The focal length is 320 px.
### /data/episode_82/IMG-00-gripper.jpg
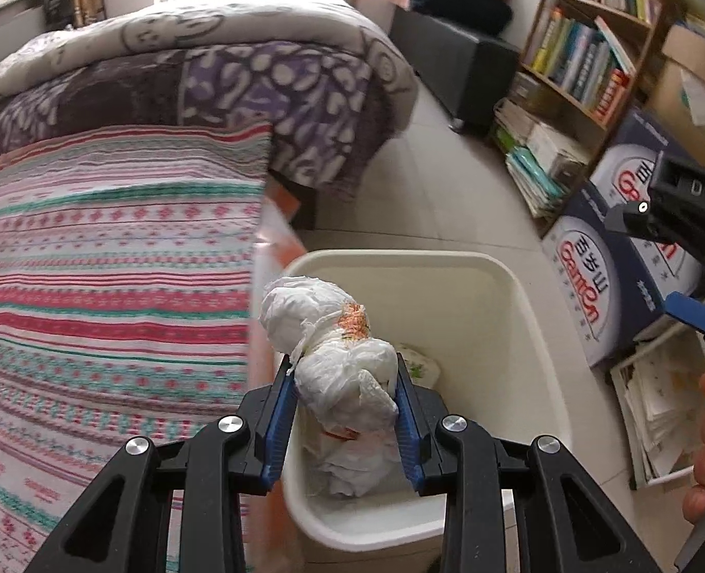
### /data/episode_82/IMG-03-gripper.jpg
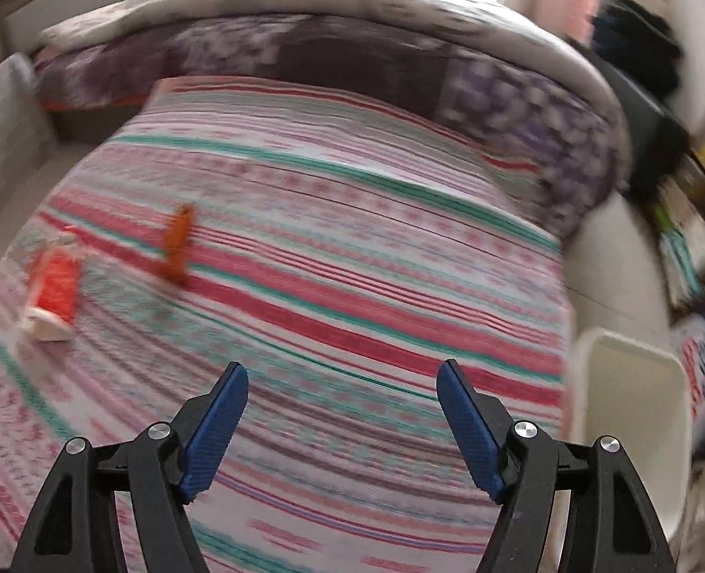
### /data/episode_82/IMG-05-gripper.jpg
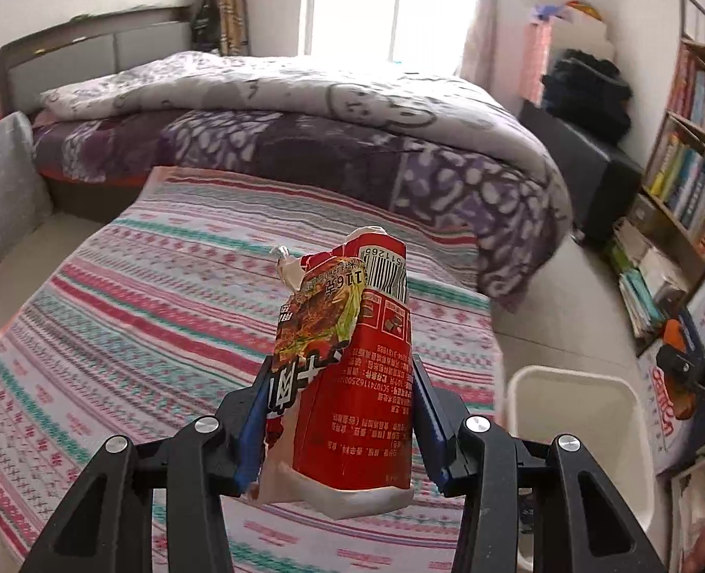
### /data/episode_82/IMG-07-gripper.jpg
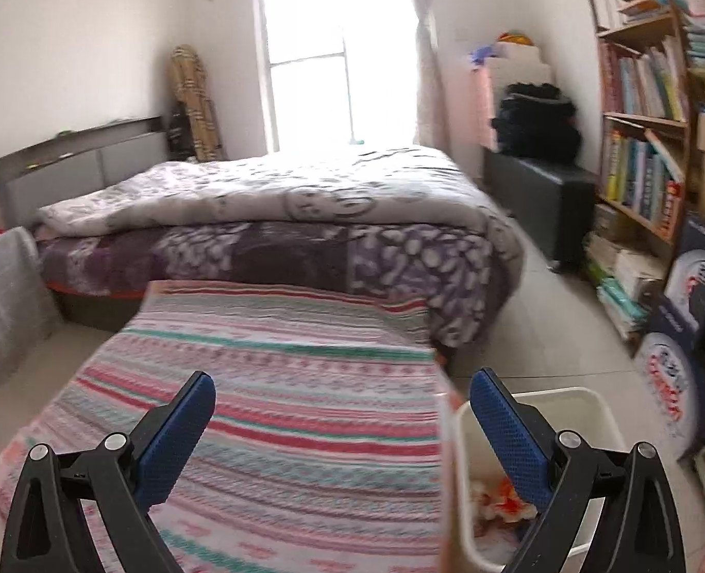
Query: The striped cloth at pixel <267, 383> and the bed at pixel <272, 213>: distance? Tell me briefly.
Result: 430 mm or so.
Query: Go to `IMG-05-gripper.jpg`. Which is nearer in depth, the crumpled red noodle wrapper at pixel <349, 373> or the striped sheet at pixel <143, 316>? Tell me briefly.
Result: Going with the crumpled red noodle wrapper.
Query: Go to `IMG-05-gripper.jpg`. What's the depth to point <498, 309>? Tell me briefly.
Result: About 742 mm.
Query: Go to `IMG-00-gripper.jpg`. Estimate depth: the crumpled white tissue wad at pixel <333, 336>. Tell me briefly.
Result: It's about 112 mm away.
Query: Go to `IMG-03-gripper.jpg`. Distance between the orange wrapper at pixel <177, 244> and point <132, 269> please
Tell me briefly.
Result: roughly 54 mm
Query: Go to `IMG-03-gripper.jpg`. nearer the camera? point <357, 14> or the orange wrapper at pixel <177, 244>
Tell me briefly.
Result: It looks like the orange wrapper at pixel <177, 244> is nearer.
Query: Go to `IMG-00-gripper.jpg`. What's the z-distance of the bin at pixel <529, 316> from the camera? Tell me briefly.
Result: Close to 261 mm.
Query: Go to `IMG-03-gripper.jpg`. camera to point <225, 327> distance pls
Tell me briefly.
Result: It's about 209 mm away.
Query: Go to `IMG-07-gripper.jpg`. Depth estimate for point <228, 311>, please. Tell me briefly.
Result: About 559 mm from the camera.
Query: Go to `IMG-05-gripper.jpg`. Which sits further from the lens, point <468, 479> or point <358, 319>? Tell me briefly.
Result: Point <358, 319>, it's more distant.
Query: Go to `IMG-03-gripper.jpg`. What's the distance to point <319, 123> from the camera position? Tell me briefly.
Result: 334 mm from the camera.
